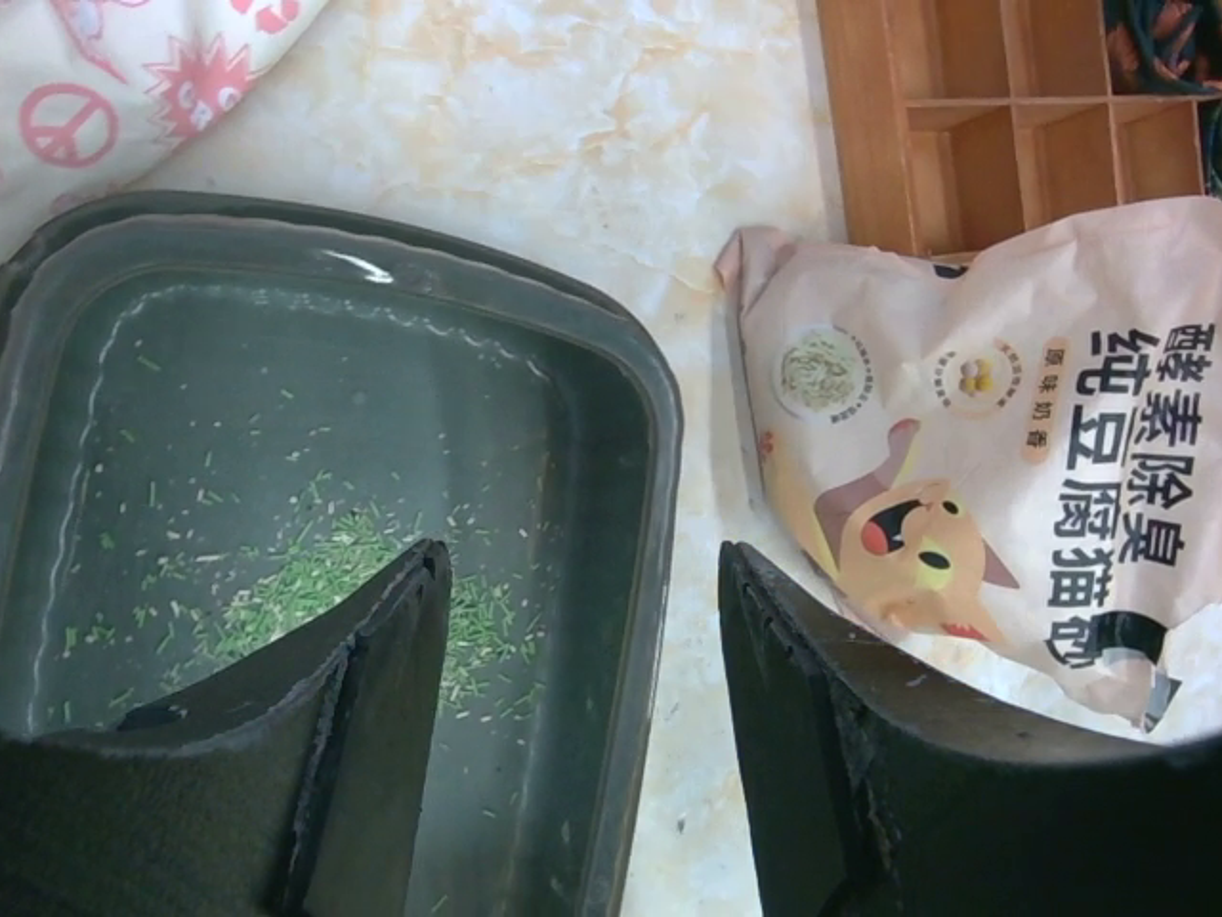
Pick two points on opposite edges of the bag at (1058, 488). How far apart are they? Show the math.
Real span ≈ 21.2 cm
Endpoints: (1041, 229), (1073, 698)
Span in the image = sqrt((1073 - 1041)^2 + (698 - 229)^2) = 470 px
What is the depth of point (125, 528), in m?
0.335
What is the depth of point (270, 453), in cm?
35.6
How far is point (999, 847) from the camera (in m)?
0.052
